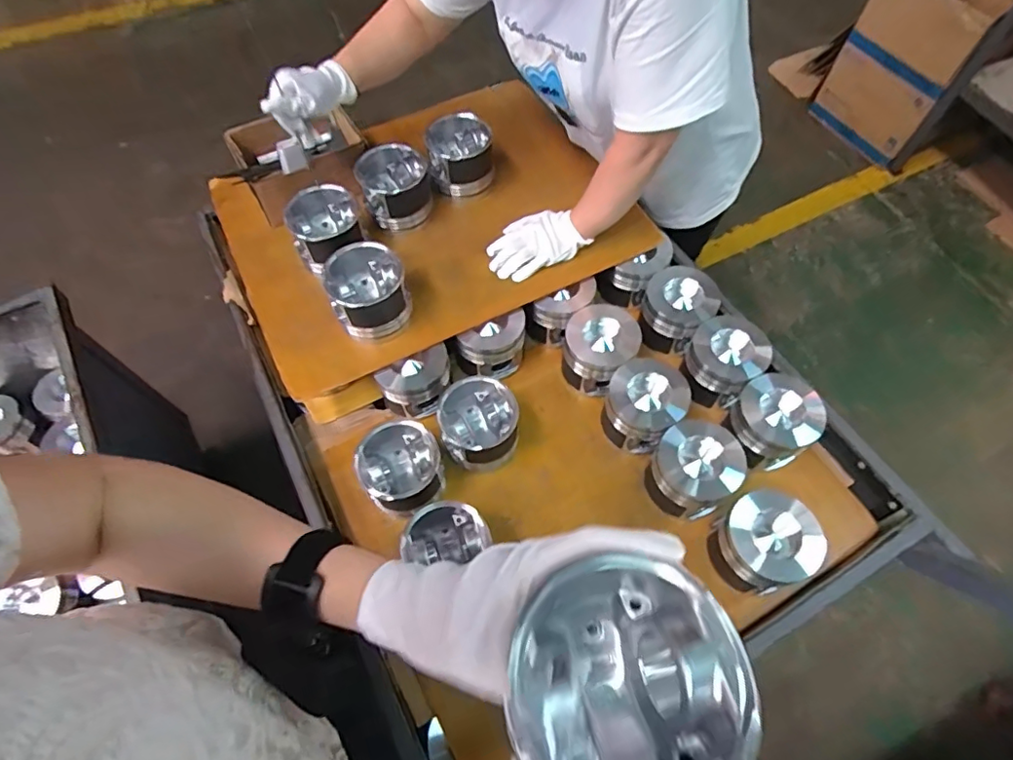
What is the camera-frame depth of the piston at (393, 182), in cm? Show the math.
Opposite edges: (393, 143), (393, 231)
True span across the line of sight ≈ 14.8 cm
Span in the image = 231 - 143 = 88 px
Focal length ≈ 560 px
Distance from the camera = focal length · true span / span in the image = 560 · 14.8 / 88 = 94.2 cm
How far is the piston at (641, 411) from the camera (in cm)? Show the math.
Opposite edges: (646, 358), (646, 452)
True span across the line of sight ≈ 14.0 cm
Span in the image = 452 - 358 = 94 px
Distance from the camera = focal length · true span / span in the image = 560 · 14.0 / 94 = 83.4 cm
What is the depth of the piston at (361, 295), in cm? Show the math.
Opposite edges: (366, 241), (366, 339)
True span across the line of sight ≈ 14.5 cm
Span in the image = 339 - 241 = 98 px
Distance from the camera = focal length · true span / span in the image = 560 · 14.5 / 98 = 82.9 cm
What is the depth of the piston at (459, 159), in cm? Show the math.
Opposite edges: (459, 112), (459, 198)
True span across the line of sight ≈ 14.9 cm
Span in the image = 198 - 112 = 86 px
Distance from the camera = focal length · true span / span in the image = 560 · 14.9 / 86 = 97.0 cm
